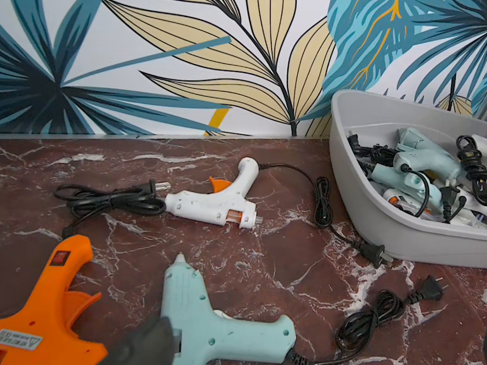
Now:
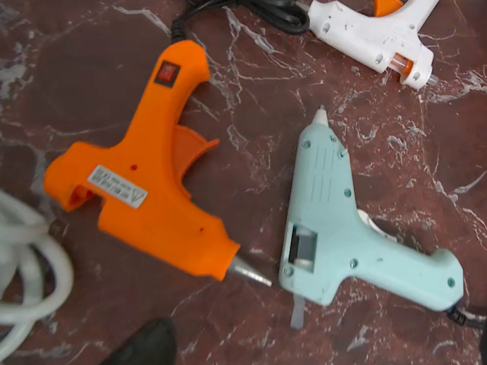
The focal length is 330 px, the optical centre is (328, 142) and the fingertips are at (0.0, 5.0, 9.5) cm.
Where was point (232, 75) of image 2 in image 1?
[111, 253]
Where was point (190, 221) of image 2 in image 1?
[78, 347]
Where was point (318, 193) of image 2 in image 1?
[179, 304]
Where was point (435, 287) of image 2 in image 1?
[275, 340]
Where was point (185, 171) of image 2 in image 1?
[73, 320]
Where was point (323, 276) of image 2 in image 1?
[188, 356]
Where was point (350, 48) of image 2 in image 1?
[197, 215]
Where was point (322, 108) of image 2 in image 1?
[181, 253]
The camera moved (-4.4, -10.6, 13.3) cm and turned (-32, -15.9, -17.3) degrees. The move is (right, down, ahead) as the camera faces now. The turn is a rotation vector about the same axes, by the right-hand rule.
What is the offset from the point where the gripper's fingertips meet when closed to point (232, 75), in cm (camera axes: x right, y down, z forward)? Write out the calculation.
Match in image 1: (111, 253)
Lens distortion: small, but non-square pixels can throw off triangulation
Depth by eye: about 23.0 cm
Right of the camera: about -6.7 cm
Down from the camera: about -4.4 cm
Offset = (right, down, depth) - fingertips = (-6.7, -4.4, 23.0) - (0.0, 5.0, 9.5) = (-6.7, -9.4, 13.5) cm
Is that point where the fingertips would close? no
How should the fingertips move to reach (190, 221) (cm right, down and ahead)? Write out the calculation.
Match in image 1: (78, 347)
Lens distortion: small, but non-square pixels can throw off triangulation
Depth by eye: about 17.6 cm
Right of the camera: about -7.4 cm
Down from the camera: about 3.9 cm
Offset = (right, down, depth) - fingertips = (-7.4, 3.9, 17.6) - (0.0, 5.0, 9.5) = (-7.4, -1.1, 8.1) cm
Is that point where the fingertips would close? no
